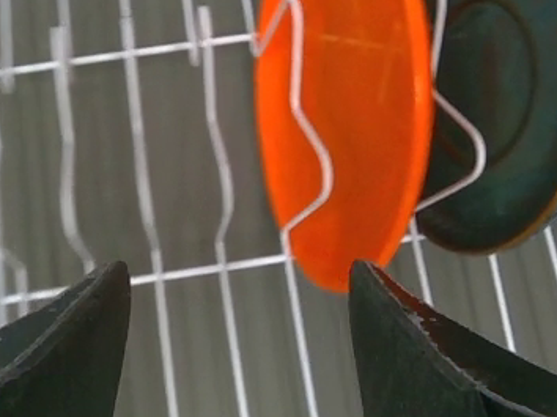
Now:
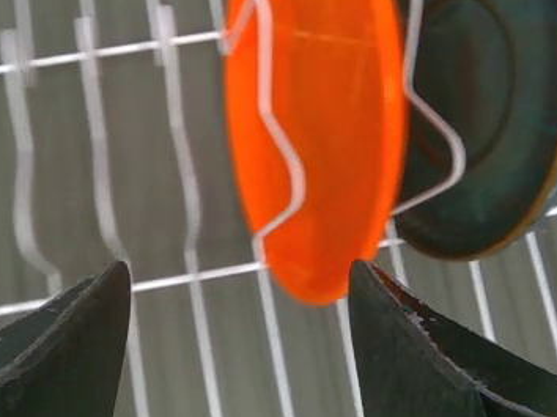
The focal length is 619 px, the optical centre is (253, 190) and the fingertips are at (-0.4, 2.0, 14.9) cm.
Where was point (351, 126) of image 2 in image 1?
[379, 121]
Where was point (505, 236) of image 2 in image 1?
[524, 230]
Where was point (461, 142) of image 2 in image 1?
[483, 140]
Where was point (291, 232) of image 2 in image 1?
[317, 225]
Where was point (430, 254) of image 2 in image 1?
[450, 248]
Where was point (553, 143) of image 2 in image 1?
out of view
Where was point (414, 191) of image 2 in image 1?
[437, 187]
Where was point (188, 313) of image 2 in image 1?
[216, 303]
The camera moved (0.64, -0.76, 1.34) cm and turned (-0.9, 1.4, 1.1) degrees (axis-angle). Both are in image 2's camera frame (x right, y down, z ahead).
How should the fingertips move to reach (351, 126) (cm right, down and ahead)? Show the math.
Match in image 1: (379, 121)
Lens distortion: small
With the camera's turn undone = (379, 121) rotated by (0.9, -1.4, -1.1) degrees = (362, 109)
Disparity in y = 109 - 126 = -17 px
Pixels from centre = 109 - 190 = -81 px
Depth = (focal length * move down - pixels from centre * move ahead) / disparity = (619 * (-0.76) - (-81) * 1.34) / (-17) = (-470.44 - (-108.54)) / (-17) = -361.9 / (-17) = 21.3 cm
Right of the camera = (x - centre x) * depth / focal length = (351 - 253) * 21.3 / 619 = 3.4 cm
Down from the camera = (y - centre y) * depth / focal length = (126 - 190) * 21.3 / 619 = -2.2 cm
From the fingertips = (right, down, depth) - fingertips = (3.4, -2.2, 21.3) - (-0.4, 2.0, 14.9) = (3.8, -4.2, 6.4) cm
If I closed now, would that point be between the fingertips? no
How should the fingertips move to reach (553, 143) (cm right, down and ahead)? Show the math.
Match in image 1: out of view, so can't triangulate
Estimated depth ~ 18.7 cm
Right of the camera = (x - centre x) * depth / focal length = (553 - 253) * 18.7 / 619 = 9.1 cm
Down from the camera = (y - centre y) * depth / focal length = (143 - 190) * 18.7 / 619 = -1.4 cm
From the fingertips = (right, down, depth) - fingertips = (9.1, -1.4, 18.7) - (-0.4, 2.0, 14.9) = (9.5, -3.4, 3.8) cm
If I closed now, would that point be between the fingertips? no
